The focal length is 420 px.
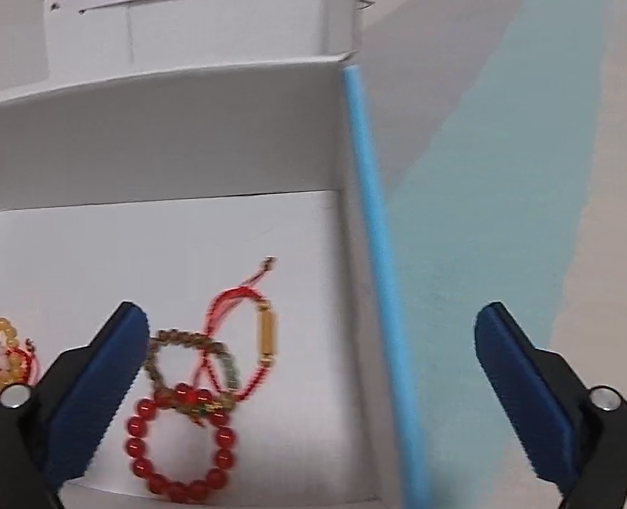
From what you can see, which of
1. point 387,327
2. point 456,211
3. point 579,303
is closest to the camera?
point 387,327

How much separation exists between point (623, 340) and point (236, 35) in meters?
0.465

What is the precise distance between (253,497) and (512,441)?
15.7cm

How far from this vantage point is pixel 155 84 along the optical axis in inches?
8.80

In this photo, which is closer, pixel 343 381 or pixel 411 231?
pixel 343 381

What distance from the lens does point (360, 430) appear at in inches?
9.34

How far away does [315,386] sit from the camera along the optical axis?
0.252m

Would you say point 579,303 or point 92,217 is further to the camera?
point 92,217

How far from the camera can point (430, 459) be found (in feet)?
0.741

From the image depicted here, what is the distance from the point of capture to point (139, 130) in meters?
0.254

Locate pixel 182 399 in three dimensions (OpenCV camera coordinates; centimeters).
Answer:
(-7.9, 9.0, 24.1)

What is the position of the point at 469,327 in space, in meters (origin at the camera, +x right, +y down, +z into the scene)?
(0.102, 0.050, 0.266)

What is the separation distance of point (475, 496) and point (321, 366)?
12.7 centimetres

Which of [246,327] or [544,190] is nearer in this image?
[246,327]

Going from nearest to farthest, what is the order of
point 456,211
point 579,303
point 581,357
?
point 581,357 → point 579,303 → point 456,211

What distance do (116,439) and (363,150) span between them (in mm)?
228

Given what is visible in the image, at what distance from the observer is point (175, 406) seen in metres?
0.241

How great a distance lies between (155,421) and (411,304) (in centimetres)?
18.2

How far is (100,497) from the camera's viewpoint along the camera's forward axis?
0.192 metres

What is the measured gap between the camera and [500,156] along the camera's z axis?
0.346 meters

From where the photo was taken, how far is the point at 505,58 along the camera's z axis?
43.8cm

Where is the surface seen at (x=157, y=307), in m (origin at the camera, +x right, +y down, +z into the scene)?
(-0.107, 0.039, 0.278)

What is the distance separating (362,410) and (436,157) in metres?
0.216
